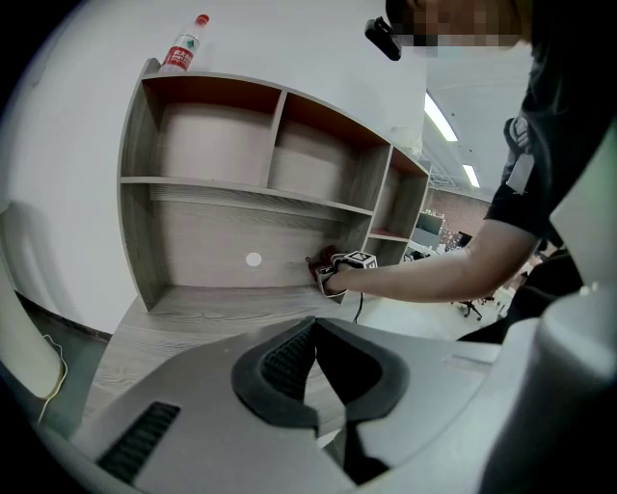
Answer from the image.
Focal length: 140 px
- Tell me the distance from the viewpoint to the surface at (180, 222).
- About 12.9 in from the camera.
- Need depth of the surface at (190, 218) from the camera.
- Around 13.2 in.
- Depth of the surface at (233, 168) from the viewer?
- That's 13.2 in.
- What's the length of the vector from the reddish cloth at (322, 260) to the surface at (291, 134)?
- Estimated: 16.6 in.
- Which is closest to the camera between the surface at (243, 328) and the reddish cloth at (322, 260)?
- The surface at (243, 328), I think.
